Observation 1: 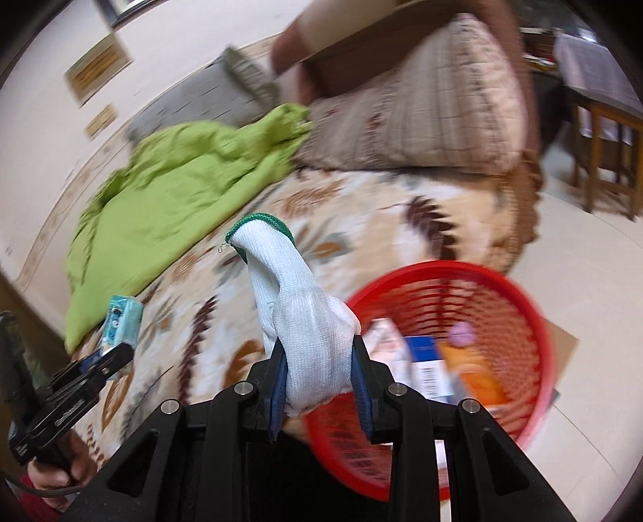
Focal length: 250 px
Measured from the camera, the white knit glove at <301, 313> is 0.109 m away.
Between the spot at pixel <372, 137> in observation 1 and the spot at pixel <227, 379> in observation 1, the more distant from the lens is the spot at pixel <372, 137> in observation 1.
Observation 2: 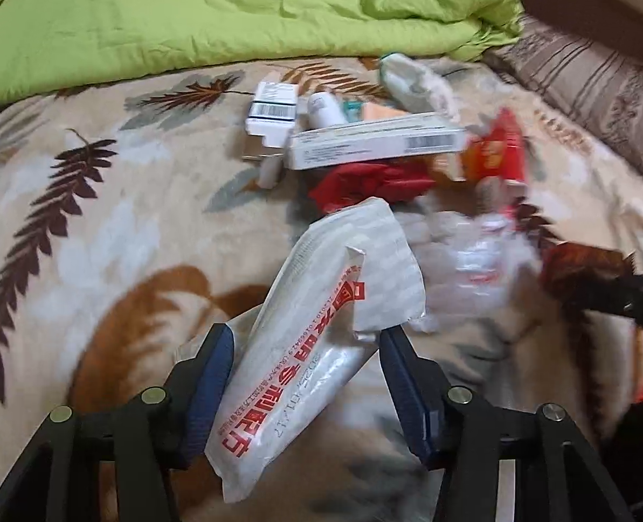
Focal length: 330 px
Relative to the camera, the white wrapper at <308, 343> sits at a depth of 0.103 m.
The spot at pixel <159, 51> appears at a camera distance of 0.322 m.
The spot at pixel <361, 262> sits 0.109 m from the camera.
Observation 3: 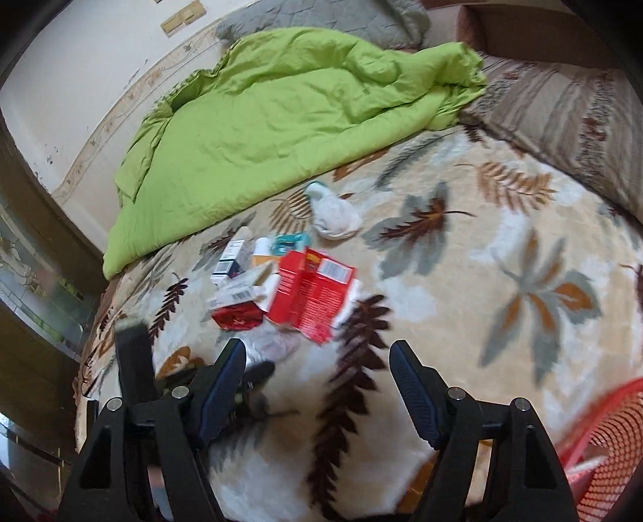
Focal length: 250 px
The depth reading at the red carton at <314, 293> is 0.253 m.
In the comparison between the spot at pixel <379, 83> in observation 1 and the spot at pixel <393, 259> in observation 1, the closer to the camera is the spot at pixel <393, 259> in observation 1.
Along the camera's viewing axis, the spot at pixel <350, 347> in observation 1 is 0.110 m out.
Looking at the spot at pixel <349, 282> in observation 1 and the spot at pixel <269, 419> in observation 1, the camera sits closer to the spot at pixel <269, 419> in observation 1.
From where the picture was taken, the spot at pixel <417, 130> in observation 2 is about 0.186 m away.
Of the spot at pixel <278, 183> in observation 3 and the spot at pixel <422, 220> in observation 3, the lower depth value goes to the spot at pixel <422, 220> in observation 3.
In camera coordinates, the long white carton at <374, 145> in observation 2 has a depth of 0.185 m.
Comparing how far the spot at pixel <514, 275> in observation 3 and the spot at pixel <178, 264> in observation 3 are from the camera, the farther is the spot at pixel <178, 264> in observation 3.
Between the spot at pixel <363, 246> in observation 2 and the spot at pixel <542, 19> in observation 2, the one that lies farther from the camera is the spot at pixel <542, 19> in observation 2.
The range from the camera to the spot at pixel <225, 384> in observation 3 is 0.086 m.
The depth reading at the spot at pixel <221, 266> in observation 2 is 0.181 m.
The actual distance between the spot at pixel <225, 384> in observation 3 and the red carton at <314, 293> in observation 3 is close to 0.172 m.
